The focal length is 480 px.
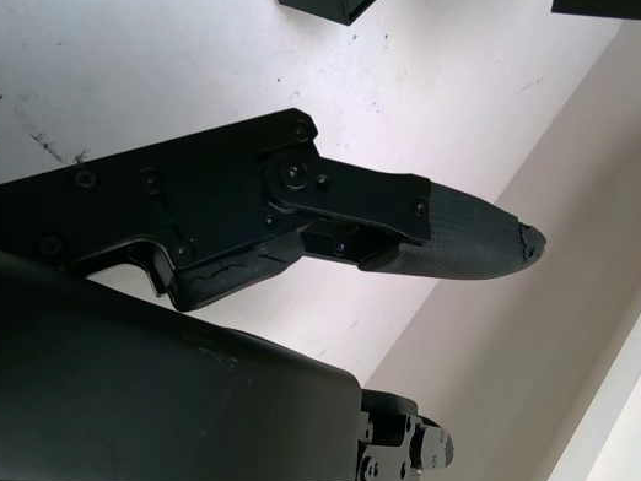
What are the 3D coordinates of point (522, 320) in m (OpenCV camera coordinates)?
(0.241, 0.096, 0.570)

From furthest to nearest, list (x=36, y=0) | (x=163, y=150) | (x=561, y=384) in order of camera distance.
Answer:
(x=561, y=384) > (x=36, y=0) > (x=163, y=150)

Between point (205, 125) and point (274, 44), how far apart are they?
4.0 cm

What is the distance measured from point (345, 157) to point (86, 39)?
14.4 centimetres

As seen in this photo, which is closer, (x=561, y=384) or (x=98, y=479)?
(x=98, y=479)

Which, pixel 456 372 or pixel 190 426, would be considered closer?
pixel 190 426

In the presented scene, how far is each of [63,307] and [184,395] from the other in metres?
0.02

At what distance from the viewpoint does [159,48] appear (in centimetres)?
14.4

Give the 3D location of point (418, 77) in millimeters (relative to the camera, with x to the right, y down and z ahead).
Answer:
(56, -92, 275)

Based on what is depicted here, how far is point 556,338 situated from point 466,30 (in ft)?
1.31

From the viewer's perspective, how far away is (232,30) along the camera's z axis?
0.16m

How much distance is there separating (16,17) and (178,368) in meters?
0.10

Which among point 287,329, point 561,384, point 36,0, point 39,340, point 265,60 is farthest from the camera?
point 561,384

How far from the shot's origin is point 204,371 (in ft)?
0.22

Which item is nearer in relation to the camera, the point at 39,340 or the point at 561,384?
the point at 39,340

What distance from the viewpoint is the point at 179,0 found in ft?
0.47

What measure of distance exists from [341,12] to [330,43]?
49 millimetres

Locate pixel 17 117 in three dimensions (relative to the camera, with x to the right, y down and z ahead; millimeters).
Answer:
(-77, -31, 123)

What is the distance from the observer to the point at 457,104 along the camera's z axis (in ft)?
1.10

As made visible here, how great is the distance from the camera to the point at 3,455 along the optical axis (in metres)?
0.05

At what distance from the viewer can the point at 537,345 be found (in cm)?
55.2

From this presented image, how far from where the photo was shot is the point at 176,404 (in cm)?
6.2

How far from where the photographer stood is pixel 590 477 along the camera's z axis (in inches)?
16.32
